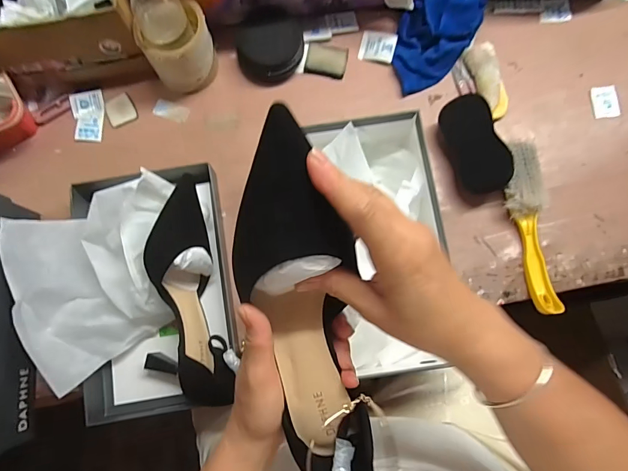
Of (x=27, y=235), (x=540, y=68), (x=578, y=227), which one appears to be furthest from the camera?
(x=540, y=68)

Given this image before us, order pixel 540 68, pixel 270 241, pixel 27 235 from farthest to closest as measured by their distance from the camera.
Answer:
1. pixel 540 68
2. pixel 27 235
3. pixel 270 241

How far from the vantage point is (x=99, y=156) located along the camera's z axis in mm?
550

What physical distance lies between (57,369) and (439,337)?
419 mm

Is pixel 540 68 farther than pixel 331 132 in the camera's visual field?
Yes

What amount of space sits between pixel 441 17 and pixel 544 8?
0.18 meters

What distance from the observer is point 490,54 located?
0.55 meters

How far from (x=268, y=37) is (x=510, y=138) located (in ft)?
1.18

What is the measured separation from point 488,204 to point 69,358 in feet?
1.84

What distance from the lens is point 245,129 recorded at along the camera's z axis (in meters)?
0.57

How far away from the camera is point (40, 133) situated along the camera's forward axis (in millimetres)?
556

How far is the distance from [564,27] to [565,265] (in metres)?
0.36

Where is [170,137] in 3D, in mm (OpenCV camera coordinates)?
(-205, -137, 554)

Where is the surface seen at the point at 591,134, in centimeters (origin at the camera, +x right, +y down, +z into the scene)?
(39.2, -14.0, 55.4)

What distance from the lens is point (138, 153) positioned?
551mm

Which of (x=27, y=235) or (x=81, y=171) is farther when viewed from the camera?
(x=81, y=171)

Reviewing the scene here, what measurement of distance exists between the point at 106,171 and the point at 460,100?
494mm

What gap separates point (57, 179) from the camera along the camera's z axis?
544 millimetres

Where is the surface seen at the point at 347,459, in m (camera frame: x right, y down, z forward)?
(0.025, 0.170, 0.275)

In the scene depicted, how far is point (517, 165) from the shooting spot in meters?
0.51

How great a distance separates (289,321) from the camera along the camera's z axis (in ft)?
0.92

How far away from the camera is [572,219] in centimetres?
52.4

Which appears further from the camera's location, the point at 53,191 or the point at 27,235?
the point at 53,191
